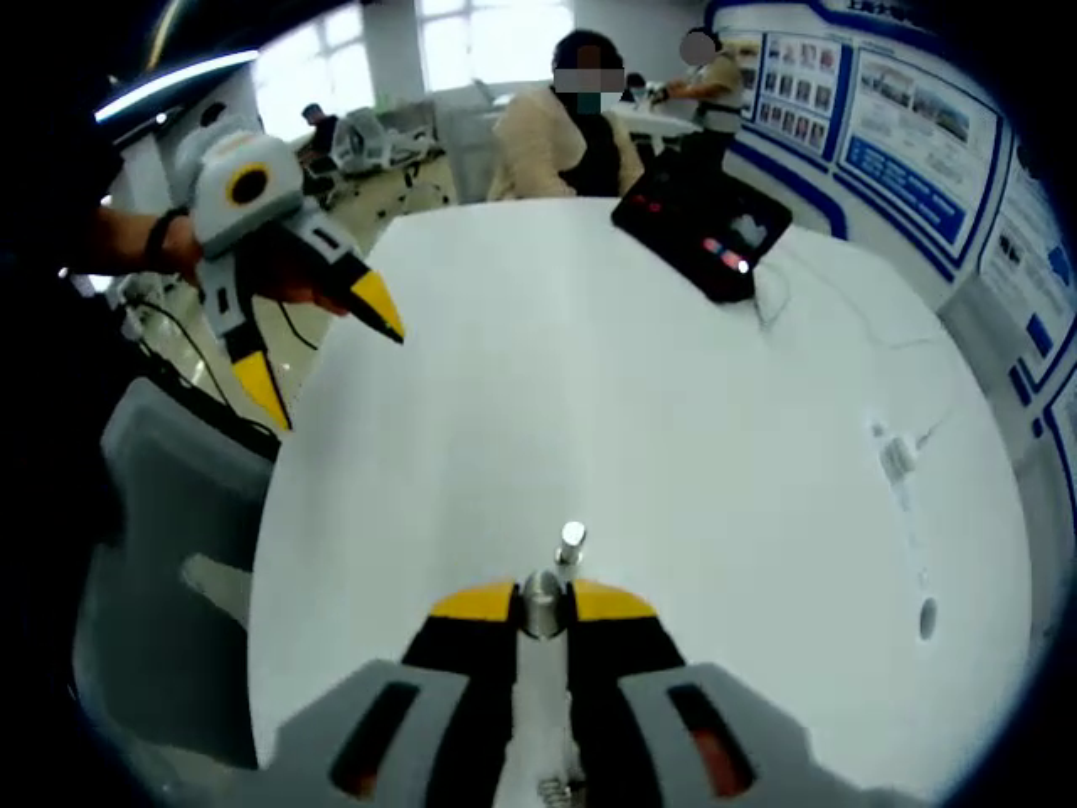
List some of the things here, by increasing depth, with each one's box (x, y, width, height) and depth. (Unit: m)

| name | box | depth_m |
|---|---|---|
| black case | [613, 150, 178, 153] | 0.366 |
| office chair | [438, 108, 60, 96] | 0.739 |
| office chair | [631, 133, 25, 35] | 1.393 |
| office chair | [343, 109, 106, 96] | 1.686 |

